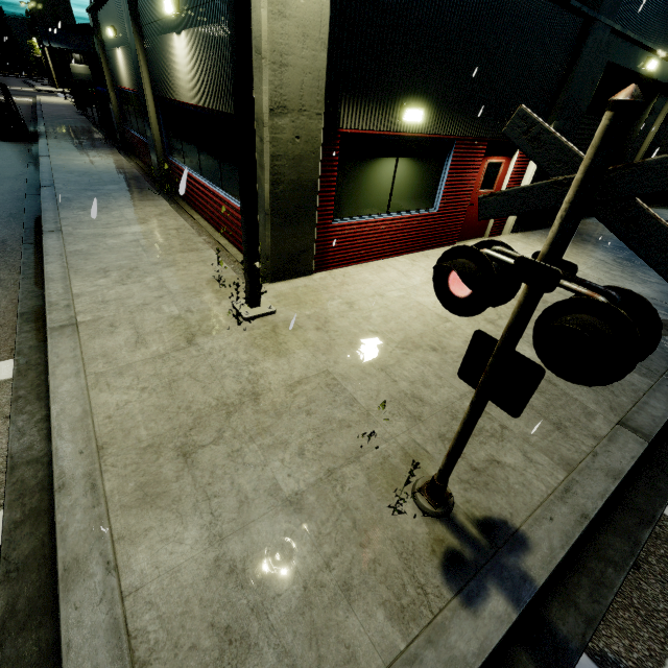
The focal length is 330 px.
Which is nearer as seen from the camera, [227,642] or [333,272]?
[227,642]

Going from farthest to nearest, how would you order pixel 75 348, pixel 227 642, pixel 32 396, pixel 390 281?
pixel 390 281 > pixel 75 348 > pixel 32 396 > pixel 227 642

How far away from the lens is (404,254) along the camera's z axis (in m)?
8.17

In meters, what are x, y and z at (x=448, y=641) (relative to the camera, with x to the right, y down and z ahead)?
(0.75, 2.01, 2.19)

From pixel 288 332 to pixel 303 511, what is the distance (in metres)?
2.62

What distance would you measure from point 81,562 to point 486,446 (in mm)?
3631

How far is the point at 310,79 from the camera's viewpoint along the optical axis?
15.4ft

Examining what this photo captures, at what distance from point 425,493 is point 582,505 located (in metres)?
1.51

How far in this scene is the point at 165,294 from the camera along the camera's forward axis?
214 inches

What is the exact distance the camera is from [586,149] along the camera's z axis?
11352mm

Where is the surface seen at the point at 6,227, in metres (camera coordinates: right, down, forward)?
(-7.55, -2.47, 7.71)

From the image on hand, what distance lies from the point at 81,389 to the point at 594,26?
39.7ft

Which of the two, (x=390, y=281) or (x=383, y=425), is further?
(x=390, y=281)

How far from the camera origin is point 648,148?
13.0 meters

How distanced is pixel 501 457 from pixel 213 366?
11.2 feet

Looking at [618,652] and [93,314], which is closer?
[618,652]

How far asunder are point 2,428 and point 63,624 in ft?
7.85

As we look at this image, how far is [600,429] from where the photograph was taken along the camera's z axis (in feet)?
12.8

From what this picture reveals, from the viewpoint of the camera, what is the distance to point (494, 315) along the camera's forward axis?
5.91 metres

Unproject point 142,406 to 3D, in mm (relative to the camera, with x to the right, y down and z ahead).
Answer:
(-2033, 770, 3545)

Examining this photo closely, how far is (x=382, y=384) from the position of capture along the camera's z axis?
13.7 ft

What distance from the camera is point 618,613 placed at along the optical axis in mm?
2658

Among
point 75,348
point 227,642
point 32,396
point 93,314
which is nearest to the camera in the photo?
point 227,642
